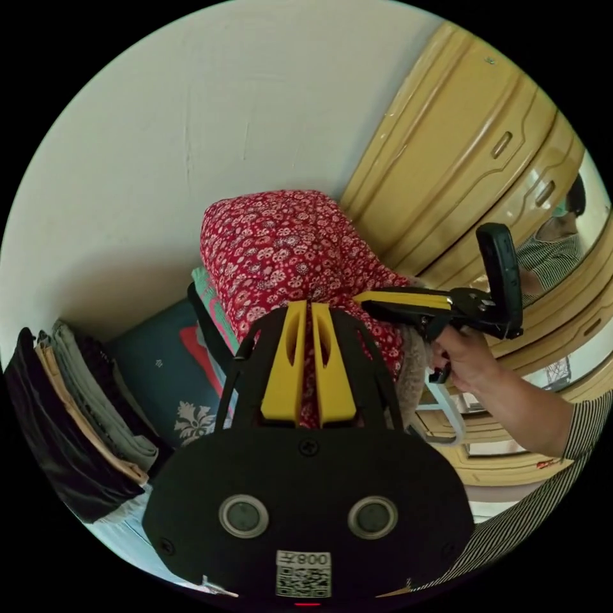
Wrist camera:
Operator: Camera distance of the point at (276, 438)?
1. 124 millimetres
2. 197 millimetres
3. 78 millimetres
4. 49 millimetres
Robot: 4.
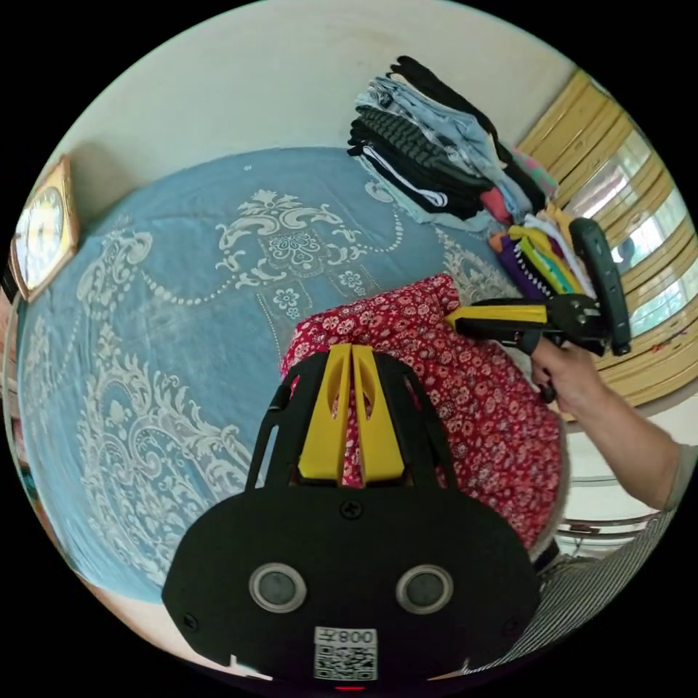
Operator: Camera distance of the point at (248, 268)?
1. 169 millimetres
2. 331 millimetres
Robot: 2.
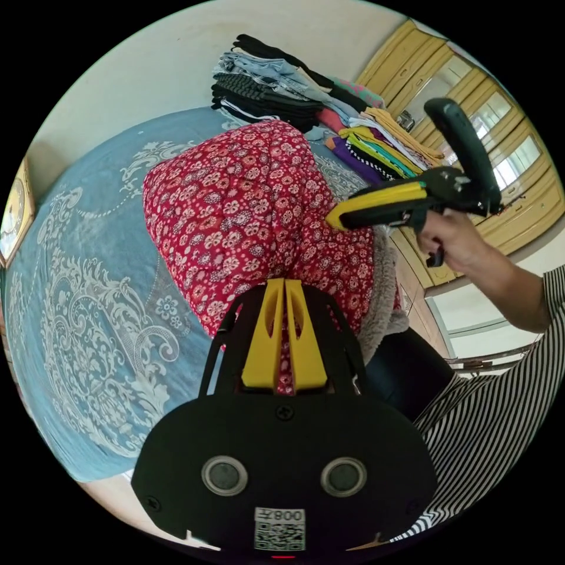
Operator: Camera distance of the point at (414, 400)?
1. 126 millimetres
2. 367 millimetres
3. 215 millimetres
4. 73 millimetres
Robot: 3.
